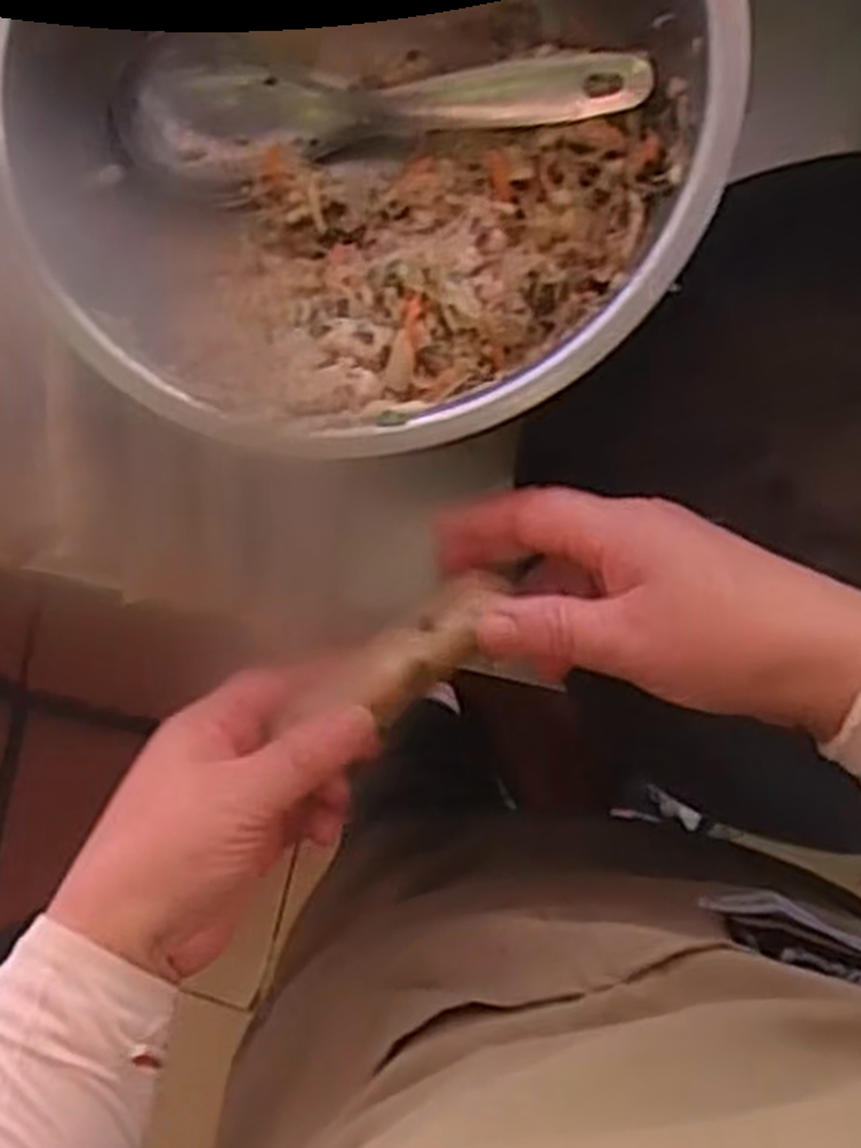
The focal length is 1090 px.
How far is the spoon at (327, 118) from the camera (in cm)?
47.9
